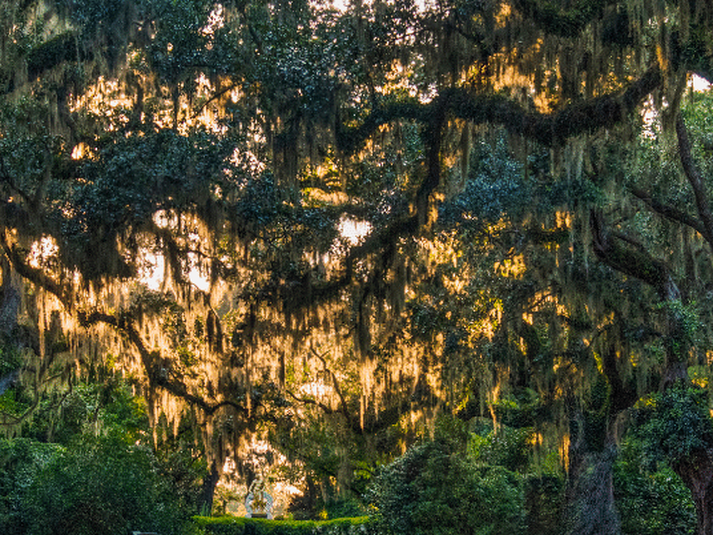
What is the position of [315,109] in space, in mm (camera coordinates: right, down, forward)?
(-491, -1856, 13584)

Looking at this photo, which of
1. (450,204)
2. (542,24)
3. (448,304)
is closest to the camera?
(542,24)

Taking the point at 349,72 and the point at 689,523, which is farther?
the point at 689,523

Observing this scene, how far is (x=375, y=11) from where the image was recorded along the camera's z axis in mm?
13355

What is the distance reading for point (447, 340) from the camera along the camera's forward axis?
20.2 metres

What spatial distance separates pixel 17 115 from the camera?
14.5 metres

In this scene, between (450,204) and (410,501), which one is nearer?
(450,204)

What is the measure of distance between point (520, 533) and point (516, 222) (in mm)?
14431

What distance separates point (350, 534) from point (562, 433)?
48.9ft

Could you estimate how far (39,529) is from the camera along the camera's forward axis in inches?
1120

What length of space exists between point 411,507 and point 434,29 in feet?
61.0

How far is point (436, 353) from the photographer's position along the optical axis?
20703mm

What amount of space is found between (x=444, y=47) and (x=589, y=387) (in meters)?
10.7

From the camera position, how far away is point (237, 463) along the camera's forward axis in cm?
2712

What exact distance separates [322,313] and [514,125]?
5361 millimetres

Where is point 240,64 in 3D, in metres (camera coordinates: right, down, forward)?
(-1.38, -2.38, 13.53)

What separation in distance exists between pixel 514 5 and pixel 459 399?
1135 centimetres

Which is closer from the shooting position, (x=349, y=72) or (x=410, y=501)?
(x=349, y=72)

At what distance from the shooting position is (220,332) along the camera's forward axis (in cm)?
1986

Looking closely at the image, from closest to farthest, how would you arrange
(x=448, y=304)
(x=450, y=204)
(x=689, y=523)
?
(x=450, y=204) < (x=448, y=304) < (x=689, y=523)

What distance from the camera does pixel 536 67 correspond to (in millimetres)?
14085

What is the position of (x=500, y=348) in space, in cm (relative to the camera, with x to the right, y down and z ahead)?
(264, 149, 2105)

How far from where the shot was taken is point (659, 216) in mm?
20193
